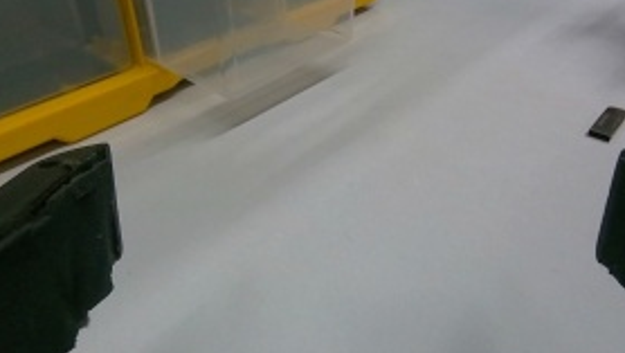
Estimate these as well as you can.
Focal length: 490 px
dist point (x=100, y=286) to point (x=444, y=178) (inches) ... 7.8
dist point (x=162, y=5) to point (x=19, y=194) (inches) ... 8.7
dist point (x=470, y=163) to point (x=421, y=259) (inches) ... 3.1
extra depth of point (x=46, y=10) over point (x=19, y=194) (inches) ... 7.1
